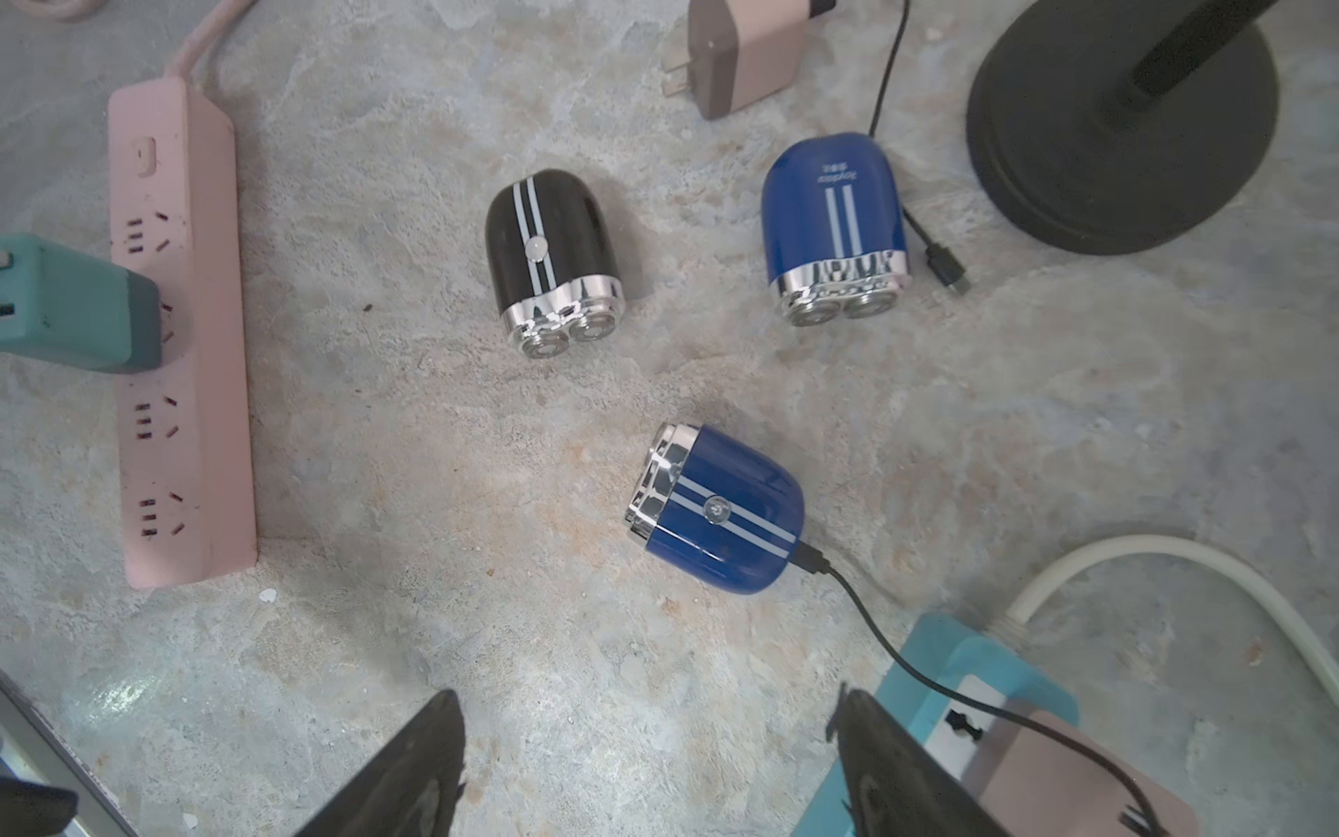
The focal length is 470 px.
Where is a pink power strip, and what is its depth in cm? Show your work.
Location: (183, 423)
Endpoints: (164, 78), (192, 581)
Size in the image = sqrt((192 - 164)^2 + (581 - 78)^2) = 504 px
Real size ≈ 22.7 cm
Distance = focal length * real size / size in the image = 470 * 22.7 / 504 = 21.2 cm
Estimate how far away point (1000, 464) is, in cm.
20.9
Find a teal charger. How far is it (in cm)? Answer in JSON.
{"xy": [95, 326], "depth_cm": 19.7}
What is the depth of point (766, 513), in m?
0.187
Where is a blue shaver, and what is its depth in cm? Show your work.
Location: (713, 515)
Endpoints: (644, 470), (795, 550)
Size in the image = sqrt((795 - 644)^2 + (550 - 470)^2) = 171 px
Real size ≈ 6.8 cm
Distance = focal length * real size / size in the image = 470 * 6.8 / 171 = 18.7 cm
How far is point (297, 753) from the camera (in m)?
0.231
